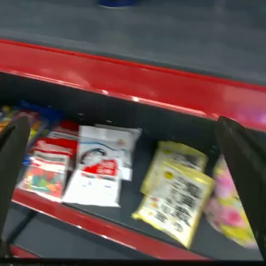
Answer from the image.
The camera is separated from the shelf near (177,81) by 25 cm.
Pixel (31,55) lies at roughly 28 cm from the camera.
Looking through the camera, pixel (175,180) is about 64 cm away.
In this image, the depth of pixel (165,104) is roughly 26 cm.
